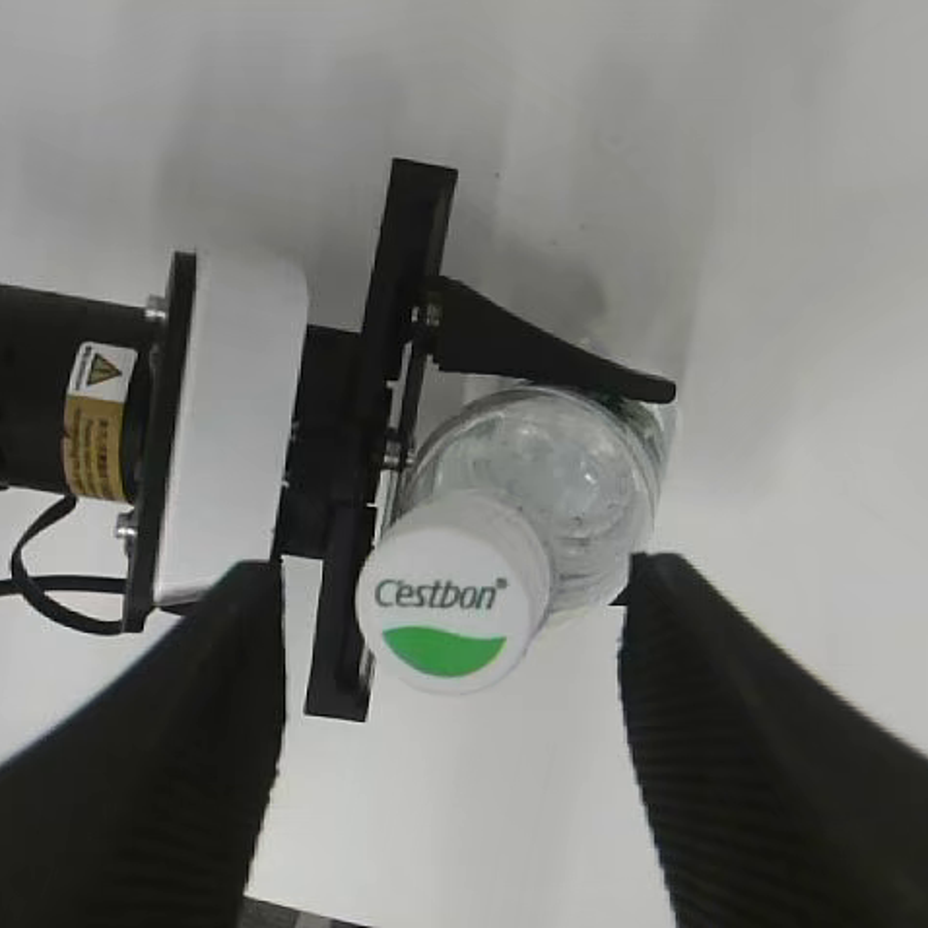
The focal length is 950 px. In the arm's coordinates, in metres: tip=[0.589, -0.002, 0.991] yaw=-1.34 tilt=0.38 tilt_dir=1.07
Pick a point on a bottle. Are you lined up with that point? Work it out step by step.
Bottle: pixel (548, 472)
Spot straight below the gripper: (535, 517)
Error right in the picture ~ -0.007 m
Error up in the picture ~ -0.004 m
Picture right, in the arm's axes = (cos(yaw), sin(yaw)) = (cos(-1.34), sin(-1.34)) = (0.229, -0.973)
Picture up, in the arm's axes = (-sin(yaw), cos(yaw)) = (0.973, 0.229)
Move = error right * picture right + error up * picture up = -0.007 * (0.229, -0.973) + (-0.004) * (0.973, 0.229) = (-0.005, 0.006) m
Goal = tip + move = (0.589, -0.002) + (-0.005, 0.006) = (0.584, 0.004) m
Length of the move = sqrt((-0.005)**2 + 0.006**2) = 0.008 m
Lined up (within 0.02 m)? 0.008 < 0.02, so yes
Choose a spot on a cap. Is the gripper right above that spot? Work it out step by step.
Cap: pixel (445, 618)
Spot straight below the gripper: (535, 517)
Error right in the picture ~ -0.013 m
Error up in the picture ~ -0.016 m
Picture right, in the arm's axes = (cos(yaw), sin(yaw)) = (cos(-1.34), sin(-1.34)) = (0.229, -0.973)
Picture up, in the arm's axes = (-sin(yaw), cos(yaw)) = (0.973, 0.229)
Move = error right * picture right + error up * picture up = -0.013 * (0.229, -0.973) + (-0.016) * (0.973, 0.229) = (-0.019, 0.009) m
Goal = tip + move = (0.589, -0.002) + (-0.019, 0.009) = (0.570, 0.007) m
Length of the move = sqrt((-0.019)**2 + 0.009**2) = 0.021 m
Lined up (within 0.02 m)? 0.021 >= 0.02, so no
